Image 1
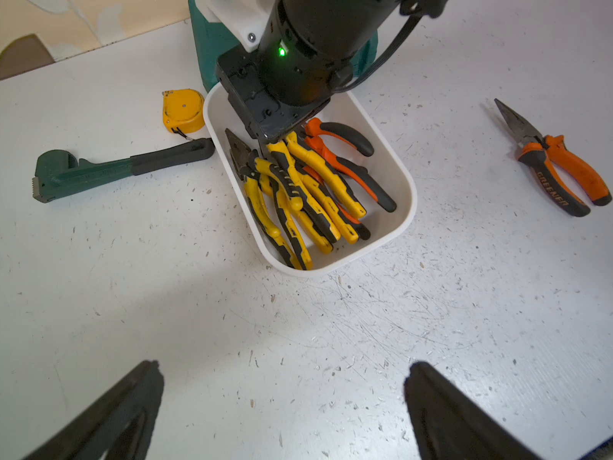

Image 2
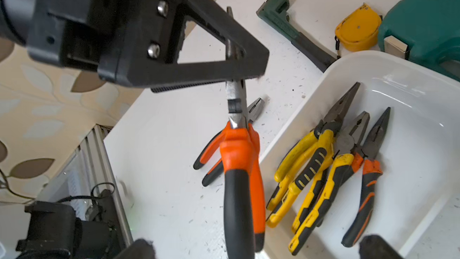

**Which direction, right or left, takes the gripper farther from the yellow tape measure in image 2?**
Left

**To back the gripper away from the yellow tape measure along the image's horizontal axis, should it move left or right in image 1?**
Right

